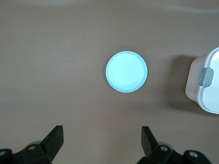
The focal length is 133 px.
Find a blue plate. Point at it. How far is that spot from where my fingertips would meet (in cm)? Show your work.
Where the fingertips would meet: pixel (102, 133), depth ≈ 16.4 cm
Blue plate: pixel (126, 71), depth ≈ 60.8 cm
Ahead = object depth − fingertip depth = 60.8 − 16.4 = 44.4 cm
Right of the fingertips ≈ 8.4 cm
Down from the fingertips ≈ -11.5 cm
Straight-line distance = √(ahead² + right² + down²) = √(44.4² + 8.4² + (-11.5)²) = 46.6 cm
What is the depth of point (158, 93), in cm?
62.0
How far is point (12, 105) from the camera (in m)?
0.635
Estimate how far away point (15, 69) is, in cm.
62.1
